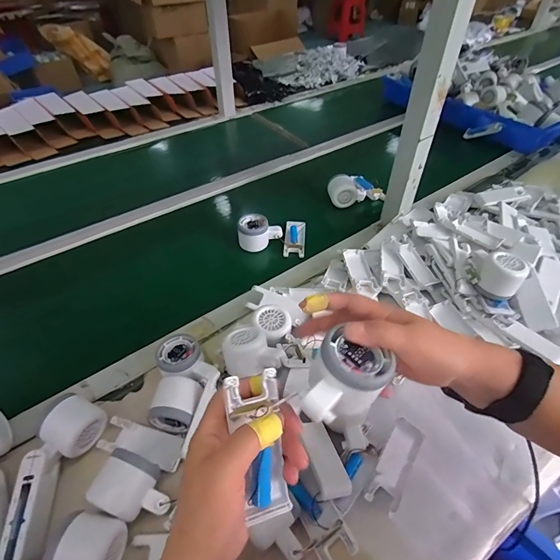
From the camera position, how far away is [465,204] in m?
0.74

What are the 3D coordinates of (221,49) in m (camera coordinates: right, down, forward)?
(-0.155, -0.608, 0.936)

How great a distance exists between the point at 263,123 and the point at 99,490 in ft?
3.25

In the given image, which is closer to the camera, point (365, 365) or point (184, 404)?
point (365, 365)

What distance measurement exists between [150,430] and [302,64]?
4.378 feet

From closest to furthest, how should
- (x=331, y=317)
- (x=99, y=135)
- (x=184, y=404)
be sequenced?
1. (x=331, y=317)
2. (x=184, y=404)
3. (x=99, y=135)

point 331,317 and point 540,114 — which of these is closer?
point 331,317

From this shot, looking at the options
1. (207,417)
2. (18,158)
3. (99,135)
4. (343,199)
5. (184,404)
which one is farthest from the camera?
(99,135)

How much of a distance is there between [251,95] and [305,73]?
0.26 meters

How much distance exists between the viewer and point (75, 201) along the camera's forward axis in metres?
0.89

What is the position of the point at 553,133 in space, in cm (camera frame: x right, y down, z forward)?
(73.2, -39.1, 95.0)

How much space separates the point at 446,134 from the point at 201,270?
0.82 metres

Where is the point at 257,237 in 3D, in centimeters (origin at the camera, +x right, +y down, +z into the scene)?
(-4.4, -8.2, 68.0)

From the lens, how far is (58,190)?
0.87 m

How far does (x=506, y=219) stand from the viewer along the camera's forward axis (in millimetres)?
664

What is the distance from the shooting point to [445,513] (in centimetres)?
38.6

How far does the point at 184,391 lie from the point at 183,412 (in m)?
0.03

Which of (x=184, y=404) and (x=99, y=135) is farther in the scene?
(x=99, y=135)

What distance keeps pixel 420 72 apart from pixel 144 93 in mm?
820

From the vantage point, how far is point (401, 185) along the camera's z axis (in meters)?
0.66

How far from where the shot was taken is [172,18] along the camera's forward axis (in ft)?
7.28

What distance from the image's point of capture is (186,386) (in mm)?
437

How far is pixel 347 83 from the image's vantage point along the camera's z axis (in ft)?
4.12
